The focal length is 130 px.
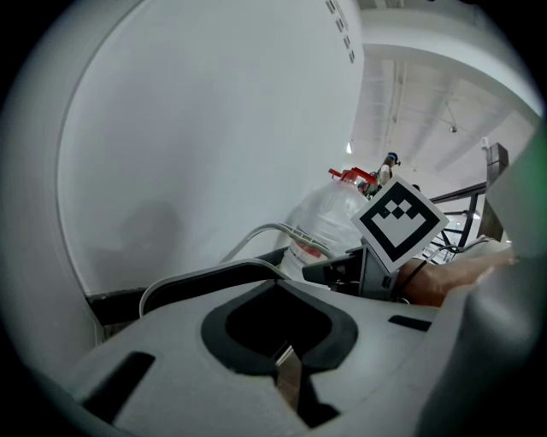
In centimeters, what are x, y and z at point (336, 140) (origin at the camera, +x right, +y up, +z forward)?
(37.8, 45.6, 65.6)

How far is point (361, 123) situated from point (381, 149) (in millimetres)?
1452

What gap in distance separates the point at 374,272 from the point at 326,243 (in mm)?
327

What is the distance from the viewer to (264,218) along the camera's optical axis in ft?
1.429

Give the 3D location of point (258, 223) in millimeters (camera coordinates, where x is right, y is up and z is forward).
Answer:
(-46, -21, 420)

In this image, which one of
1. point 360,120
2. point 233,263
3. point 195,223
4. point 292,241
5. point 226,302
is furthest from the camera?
point 360,120

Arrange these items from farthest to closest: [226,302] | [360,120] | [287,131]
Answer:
[360,120] → [287,131] → [226,302]

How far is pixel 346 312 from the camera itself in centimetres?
5.6

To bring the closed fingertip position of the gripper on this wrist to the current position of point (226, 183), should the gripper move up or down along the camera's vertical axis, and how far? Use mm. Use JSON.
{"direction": "up", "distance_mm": 129}

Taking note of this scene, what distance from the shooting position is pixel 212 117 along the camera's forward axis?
189 mm

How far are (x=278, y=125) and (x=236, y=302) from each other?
0.392 metres

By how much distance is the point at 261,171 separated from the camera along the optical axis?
13.49 inches

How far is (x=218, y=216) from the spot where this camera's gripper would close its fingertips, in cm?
23.3

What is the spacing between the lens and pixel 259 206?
39.1 centimetres

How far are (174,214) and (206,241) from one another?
0.104 metres

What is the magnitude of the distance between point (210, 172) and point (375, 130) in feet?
17.096

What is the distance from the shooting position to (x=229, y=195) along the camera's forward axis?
0.292 meters

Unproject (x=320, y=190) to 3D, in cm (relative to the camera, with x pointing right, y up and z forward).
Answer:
(18.1, 9.8, 46.2)

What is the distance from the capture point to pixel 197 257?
284 mm

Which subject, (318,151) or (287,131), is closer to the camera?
(287,131)

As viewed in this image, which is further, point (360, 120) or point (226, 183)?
point (360, 120)

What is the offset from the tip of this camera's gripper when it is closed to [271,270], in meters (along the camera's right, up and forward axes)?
(-0.011, -0.068, 0.170)

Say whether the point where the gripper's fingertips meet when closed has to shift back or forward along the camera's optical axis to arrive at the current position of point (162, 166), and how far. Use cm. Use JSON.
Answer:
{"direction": "forward", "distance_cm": 5.4}

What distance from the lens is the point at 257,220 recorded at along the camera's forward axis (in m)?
0.410

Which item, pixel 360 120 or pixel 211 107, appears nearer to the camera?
pixel 211 107

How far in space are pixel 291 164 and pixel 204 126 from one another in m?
0.304

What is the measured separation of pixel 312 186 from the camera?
63.0 cm
